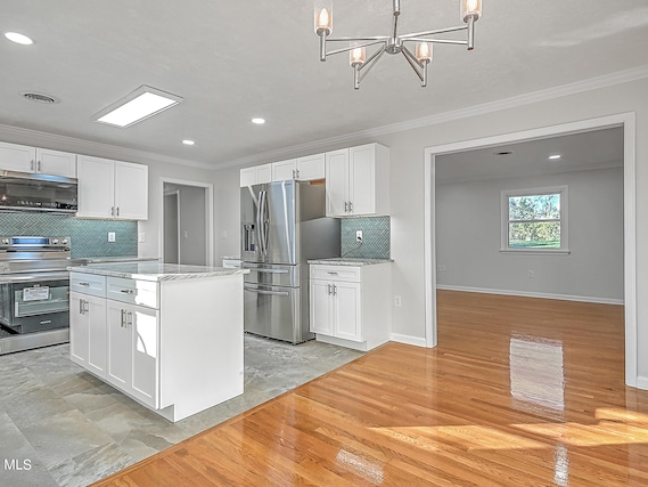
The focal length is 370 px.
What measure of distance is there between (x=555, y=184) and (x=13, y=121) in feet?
26.4

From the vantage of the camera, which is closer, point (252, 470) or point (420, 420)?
point (252, 470)

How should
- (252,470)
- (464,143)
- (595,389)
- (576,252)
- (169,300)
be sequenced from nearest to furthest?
(252,470) < (169,300) < (595,389) < (464,143) < (576,252)

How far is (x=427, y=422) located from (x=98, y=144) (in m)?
4.95

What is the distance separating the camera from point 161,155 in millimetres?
5452

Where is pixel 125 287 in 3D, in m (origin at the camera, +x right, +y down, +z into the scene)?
(-1.30, 0.29, 2.49)

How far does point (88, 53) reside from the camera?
2.49 metres

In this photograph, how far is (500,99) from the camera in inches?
130

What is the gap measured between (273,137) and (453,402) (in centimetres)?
351

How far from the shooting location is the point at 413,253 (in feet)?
13.0

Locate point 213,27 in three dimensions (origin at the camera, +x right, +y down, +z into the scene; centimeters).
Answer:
(-65, -127, 221)

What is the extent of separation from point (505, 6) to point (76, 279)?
11.5ft

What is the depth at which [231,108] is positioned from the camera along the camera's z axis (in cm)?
359

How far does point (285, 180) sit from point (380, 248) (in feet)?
4.36

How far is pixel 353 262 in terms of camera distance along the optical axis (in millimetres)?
3808

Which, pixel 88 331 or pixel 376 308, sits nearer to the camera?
pixel 88 331

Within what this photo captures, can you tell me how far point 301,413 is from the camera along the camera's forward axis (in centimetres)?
241

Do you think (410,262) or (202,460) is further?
(410,262)

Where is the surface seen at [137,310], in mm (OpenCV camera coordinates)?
(-1176, 424, 2386)

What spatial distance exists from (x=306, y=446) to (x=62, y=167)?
418cm

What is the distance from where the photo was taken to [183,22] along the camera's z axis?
2.15 metres

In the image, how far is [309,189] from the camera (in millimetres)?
4191

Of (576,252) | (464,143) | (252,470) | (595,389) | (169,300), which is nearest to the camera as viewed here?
(252,470)
